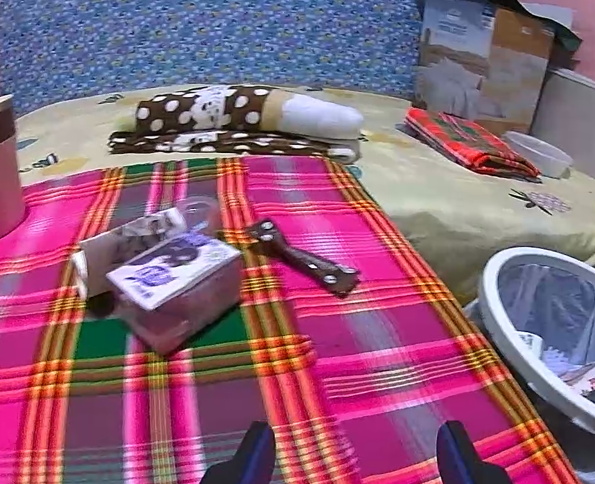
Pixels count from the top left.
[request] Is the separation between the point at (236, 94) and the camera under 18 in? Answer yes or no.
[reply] No.
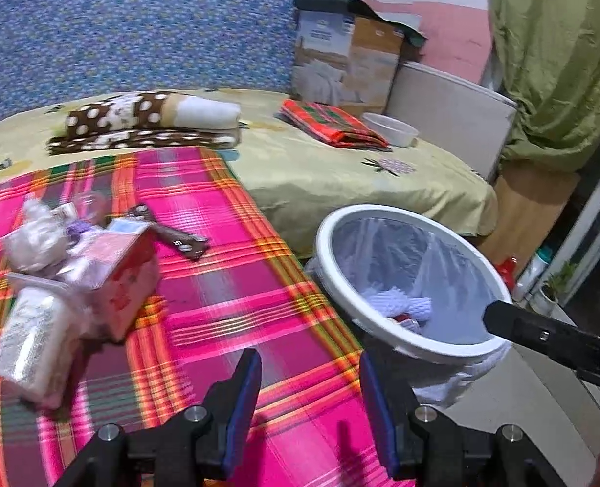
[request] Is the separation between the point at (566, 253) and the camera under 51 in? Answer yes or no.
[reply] Yes.
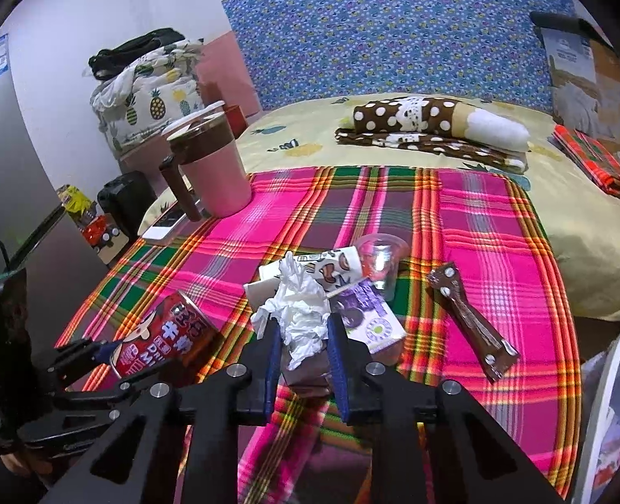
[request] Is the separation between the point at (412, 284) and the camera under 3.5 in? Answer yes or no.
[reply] No.
